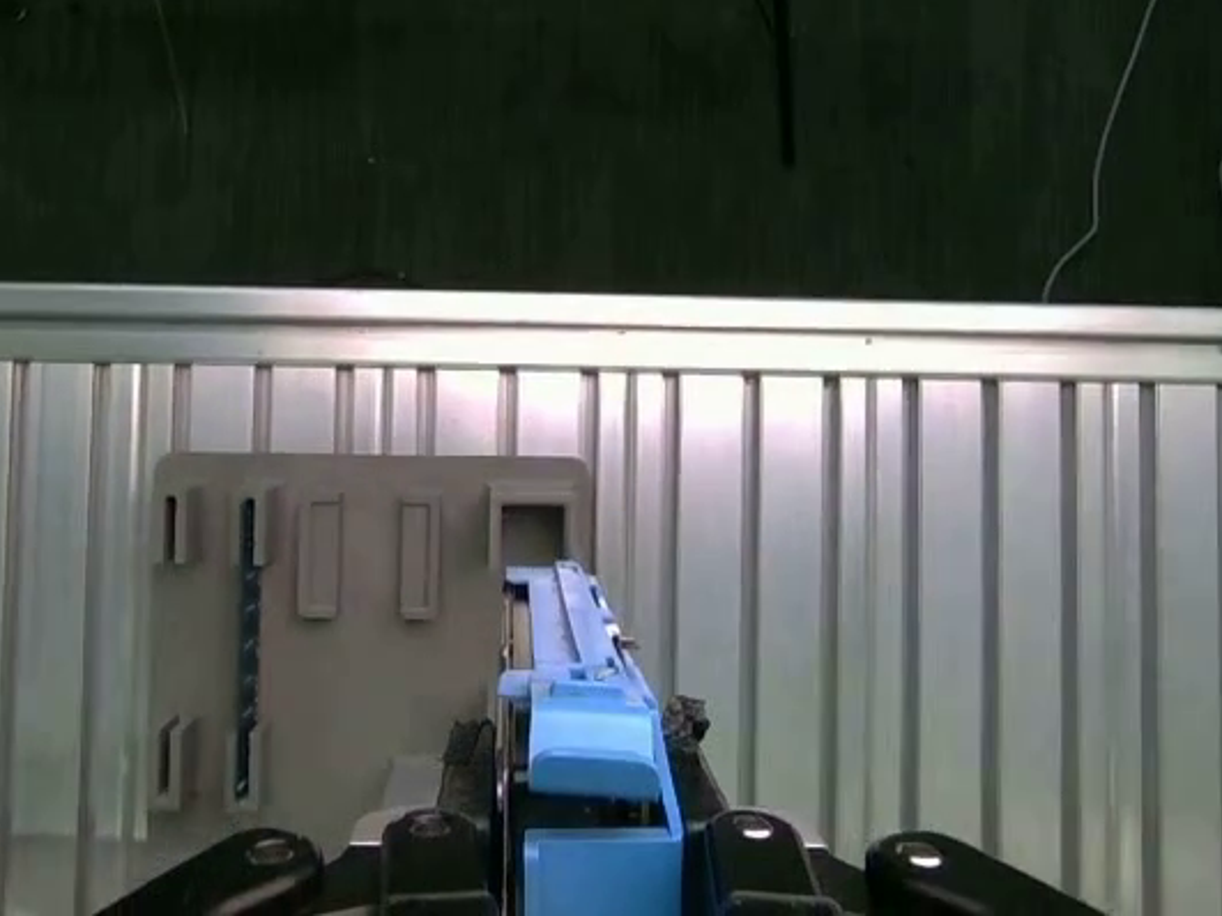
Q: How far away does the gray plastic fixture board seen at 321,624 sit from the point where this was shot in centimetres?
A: ~42.6 cm
